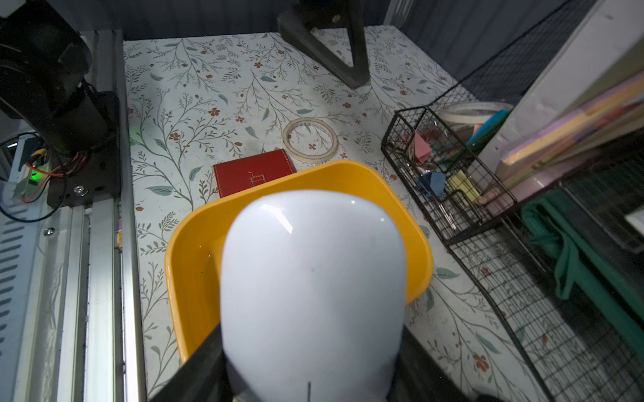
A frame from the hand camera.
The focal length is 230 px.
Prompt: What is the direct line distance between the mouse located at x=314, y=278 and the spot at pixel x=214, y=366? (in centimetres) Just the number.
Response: 4.0

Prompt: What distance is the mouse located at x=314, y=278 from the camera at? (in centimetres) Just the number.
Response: 6.2

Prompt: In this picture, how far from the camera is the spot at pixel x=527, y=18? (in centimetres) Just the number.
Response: 44.3

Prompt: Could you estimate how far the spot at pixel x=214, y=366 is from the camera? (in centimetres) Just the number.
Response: 6.8

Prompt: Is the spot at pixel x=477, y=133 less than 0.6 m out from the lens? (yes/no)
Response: Yes.

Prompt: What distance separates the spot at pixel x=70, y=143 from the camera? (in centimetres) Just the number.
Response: 28.0

